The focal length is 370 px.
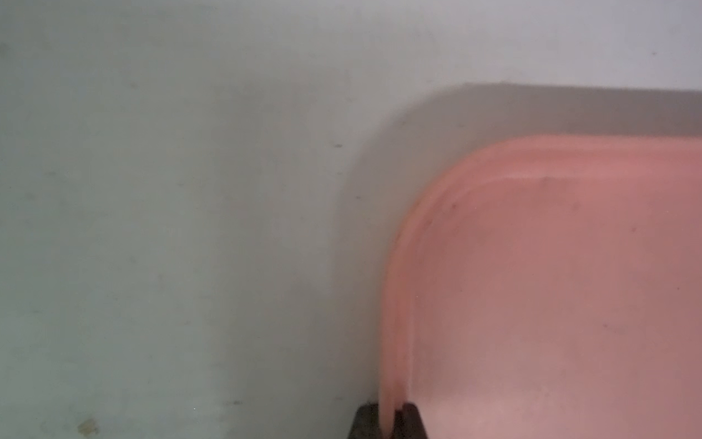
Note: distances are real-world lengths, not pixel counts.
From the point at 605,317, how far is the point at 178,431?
11.1cm

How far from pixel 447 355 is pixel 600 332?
0.138ft

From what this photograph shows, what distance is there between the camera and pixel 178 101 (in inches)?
3.19

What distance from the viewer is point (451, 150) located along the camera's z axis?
83 mm

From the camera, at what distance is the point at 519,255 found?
89mm

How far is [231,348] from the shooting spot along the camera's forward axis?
0.306 feet

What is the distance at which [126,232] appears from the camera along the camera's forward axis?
86 mm

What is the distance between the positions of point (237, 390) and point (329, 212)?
0.155 feet

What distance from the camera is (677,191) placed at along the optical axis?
0.09m

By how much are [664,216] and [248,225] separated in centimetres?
10.2

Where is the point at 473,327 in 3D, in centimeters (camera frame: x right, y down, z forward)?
(3.2, 2.6, 9.3)

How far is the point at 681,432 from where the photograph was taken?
9.9 centimetres

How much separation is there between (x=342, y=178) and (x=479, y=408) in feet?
0.22

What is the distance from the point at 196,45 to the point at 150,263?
0.147 ft

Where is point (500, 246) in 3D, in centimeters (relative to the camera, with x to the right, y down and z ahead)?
(3.7, 0.6, 8.8)

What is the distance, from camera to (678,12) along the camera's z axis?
78 mm

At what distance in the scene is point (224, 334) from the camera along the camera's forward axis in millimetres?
92

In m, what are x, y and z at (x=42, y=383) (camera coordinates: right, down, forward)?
(-0.068, 0.034, 0.092)
